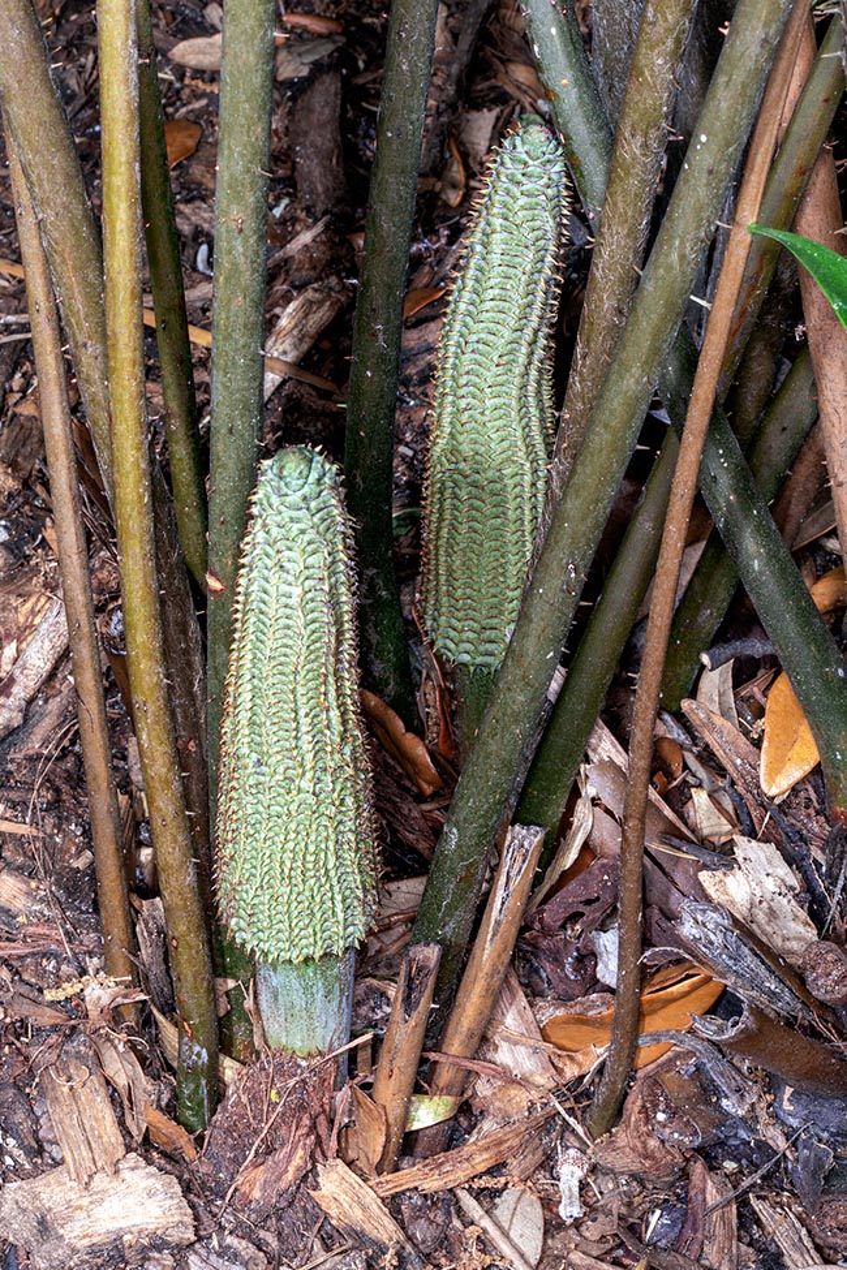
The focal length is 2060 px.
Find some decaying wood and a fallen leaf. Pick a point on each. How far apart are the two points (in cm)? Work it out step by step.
Decaying wood: pixel (404, 1045), depth ≈ 77.1 cm
Fallen leaf: pixel (652, 1017), depth ≈ 79.8 cm
Gap across the image ≈ 9.6 cm
Depth gap = 79.8 - 77.1 = 2.7 cm
Total distance = sqrt(gap across the image^2 + depth gap^2) = sqrt(9.6^2 + 2.7^2) = 10.0 cm
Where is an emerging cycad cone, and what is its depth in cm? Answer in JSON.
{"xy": [493, 404], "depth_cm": 77.4}
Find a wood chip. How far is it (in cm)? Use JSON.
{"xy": [464, 1159], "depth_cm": 79.0}
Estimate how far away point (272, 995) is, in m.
0.77
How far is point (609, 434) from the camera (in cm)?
68.2
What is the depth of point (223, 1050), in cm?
80.3
